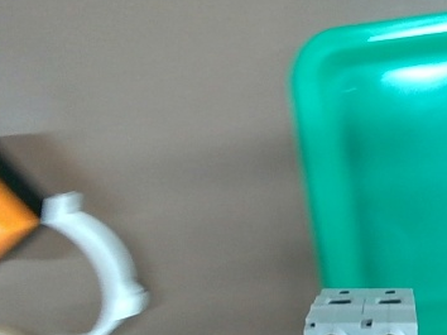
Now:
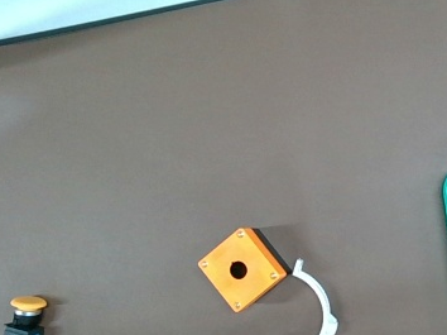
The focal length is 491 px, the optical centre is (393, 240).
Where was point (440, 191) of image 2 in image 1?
[291, 82]
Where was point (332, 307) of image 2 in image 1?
[133, 269]
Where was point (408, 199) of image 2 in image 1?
[242, 94]
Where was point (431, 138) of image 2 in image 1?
out of view
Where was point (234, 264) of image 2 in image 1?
out of view
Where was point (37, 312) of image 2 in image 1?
out of view
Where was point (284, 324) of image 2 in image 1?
[62, 291]
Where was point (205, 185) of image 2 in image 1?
out of view
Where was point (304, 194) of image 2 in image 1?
[60, 78]
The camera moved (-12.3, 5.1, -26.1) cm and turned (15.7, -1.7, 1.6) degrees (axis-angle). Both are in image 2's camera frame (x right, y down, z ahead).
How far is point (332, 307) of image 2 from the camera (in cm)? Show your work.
Same point in image 1: (133, 269)
Lens distortion: small
Corrected for the turn = (133, 269) rotated by (-15.7, 1.7, -1.6) degrees = (140, 416)
Disparity in x = 140 - 332 = -192 px
Pixels from centre = 140 - 393 = -253 px
Depth = (focal length · move right - pixels from centre · move ahead) / disparity = (491 · (-12.3) - (-253) · (-26.1)) / (-192) = (-6039.3 - 6603.3) / (-192) = -12642.6 / (-192) = 65.8 cm
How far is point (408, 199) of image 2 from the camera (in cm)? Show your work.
Same point in image 1: (242, 94)
Lens distortion: small
Corrected for the turn = (242, 94) rotated by (-15.7, 1.7, -1.6) degrees = (262, 237)
Disparity in x = 262 - 408 = -146 px
Pixels from centre = 262 - 393 = -131 px
Depth = (focal length · move right - pixels from centre · move ahead) / disparity = (491 · (-12.3) - (-131) · (-26.1)) / (-146) = (-6039.3 - 3419.1) / (-146) = -9458.4 / (-146) = 64.8 cm
